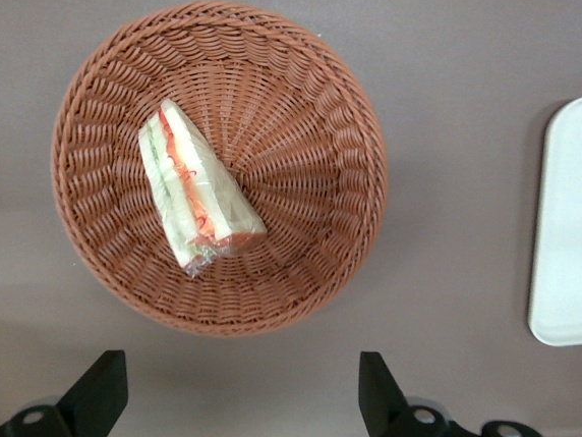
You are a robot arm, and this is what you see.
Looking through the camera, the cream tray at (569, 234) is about 0.405 m away.
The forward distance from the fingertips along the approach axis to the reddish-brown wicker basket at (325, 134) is 0.228 m.
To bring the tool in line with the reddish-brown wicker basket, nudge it right.
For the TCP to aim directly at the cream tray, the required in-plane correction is 0.317 m right and 0.007 m up.
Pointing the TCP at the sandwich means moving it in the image up.
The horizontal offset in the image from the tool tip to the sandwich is 0.047 m left.
